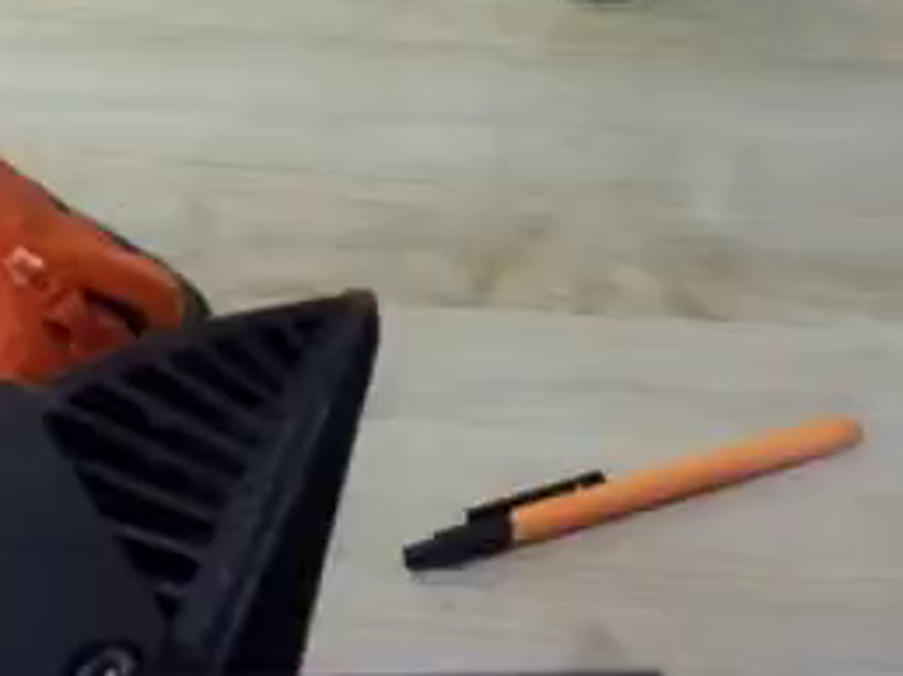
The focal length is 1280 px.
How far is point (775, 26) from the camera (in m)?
0.545
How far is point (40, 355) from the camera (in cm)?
36.1
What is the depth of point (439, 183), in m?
0.487
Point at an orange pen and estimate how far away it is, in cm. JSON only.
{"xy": [547, 513], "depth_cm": 38.2}
